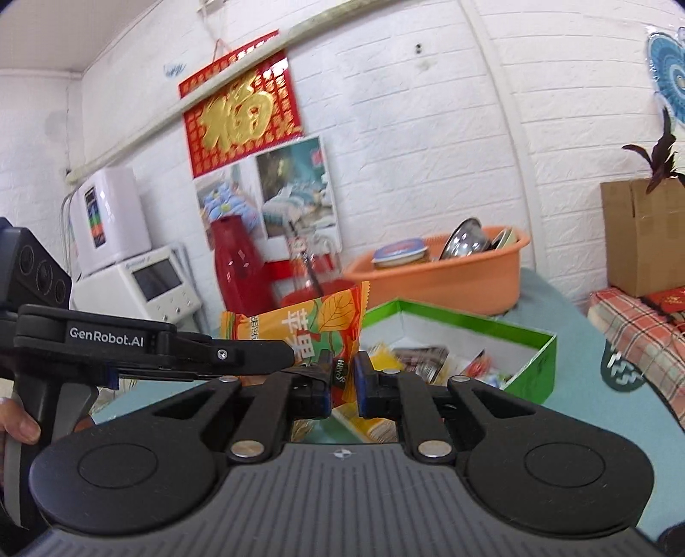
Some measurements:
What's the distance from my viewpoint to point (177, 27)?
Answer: 70.0 cm
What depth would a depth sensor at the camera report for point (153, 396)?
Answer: 50.0 cm
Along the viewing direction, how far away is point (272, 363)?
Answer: 14.3 cm
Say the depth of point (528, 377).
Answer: 23.3 cm
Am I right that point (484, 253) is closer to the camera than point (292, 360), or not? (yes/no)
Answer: No
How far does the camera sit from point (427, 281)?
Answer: 47.2 cm
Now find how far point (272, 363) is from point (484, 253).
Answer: 37.7 cm
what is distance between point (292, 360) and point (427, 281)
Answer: 35.9 cm
